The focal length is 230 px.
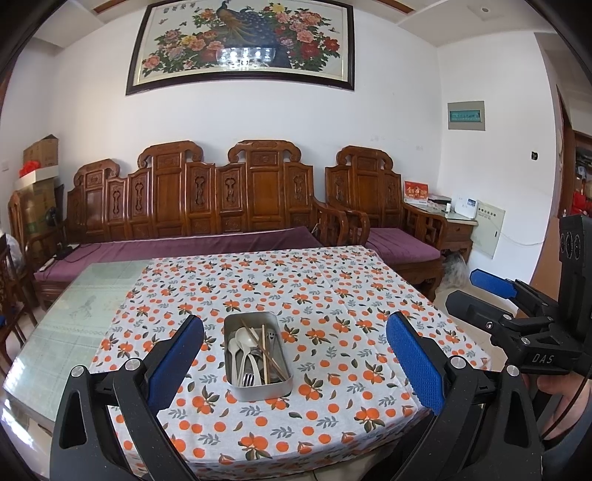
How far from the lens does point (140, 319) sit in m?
0.512

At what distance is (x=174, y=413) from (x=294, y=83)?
191.5cm

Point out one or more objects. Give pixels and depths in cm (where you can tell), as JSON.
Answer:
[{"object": "pale green glass tabletop", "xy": [74, 315]}, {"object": "metal fork", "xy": [249, 377], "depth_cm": 38.6}]

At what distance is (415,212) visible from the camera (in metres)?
1.615

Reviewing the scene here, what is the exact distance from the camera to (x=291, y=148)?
1524 mm

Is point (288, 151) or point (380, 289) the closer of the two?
point (380, 289)

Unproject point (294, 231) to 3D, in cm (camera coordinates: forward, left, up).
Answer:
(158.5, 1.0, 14.4)

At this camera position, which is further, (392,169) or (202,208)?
(392,169)

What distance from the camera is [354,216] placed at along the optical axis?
4.129 ft

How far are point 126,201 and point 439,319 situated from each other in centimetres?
194.2

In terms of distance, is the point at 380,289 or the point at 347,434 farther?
the point at 380,289

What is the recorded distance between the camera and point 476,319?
0.112 metres

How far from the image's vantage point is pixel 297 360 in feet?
1.489

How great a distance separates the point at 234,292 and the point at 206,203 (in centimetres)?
101.2

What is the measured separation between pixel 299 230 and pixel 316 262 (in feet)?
2.304

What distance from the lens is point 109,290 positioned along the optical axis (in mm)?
608

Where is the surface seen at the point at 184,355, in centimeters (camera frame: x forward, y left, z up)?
(9.0, 5.2, -4.9)

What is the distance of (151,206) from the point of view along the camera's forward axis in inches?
54.37
